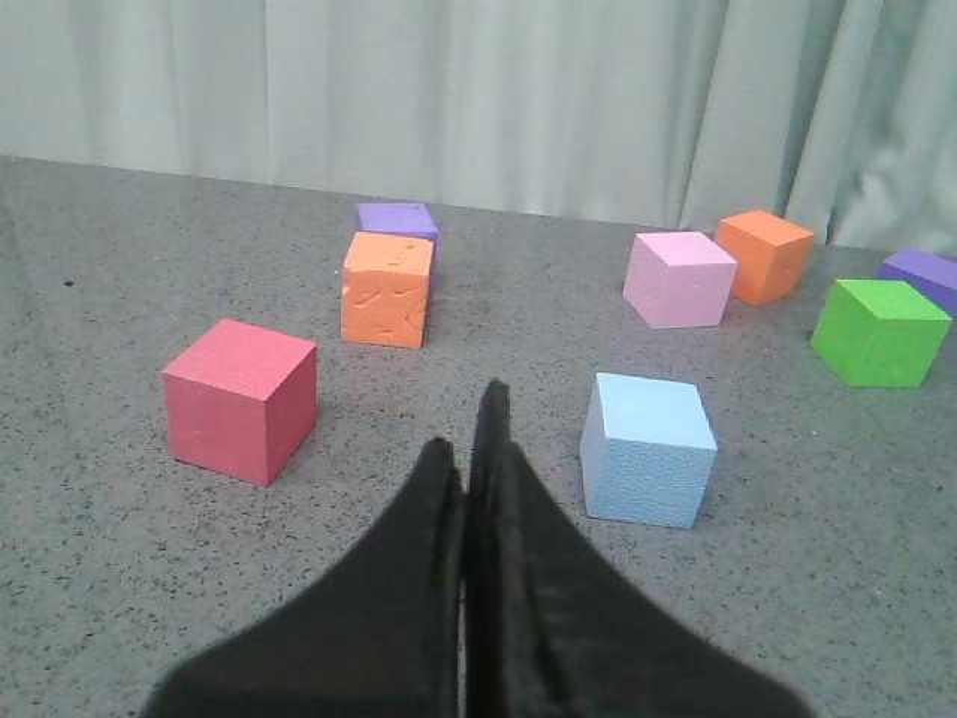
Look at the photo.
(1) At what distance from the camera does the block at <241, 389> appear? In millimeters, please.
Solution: 383 mm
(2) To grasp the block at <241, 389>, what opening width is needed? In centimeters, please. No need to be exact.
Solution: 9 cm
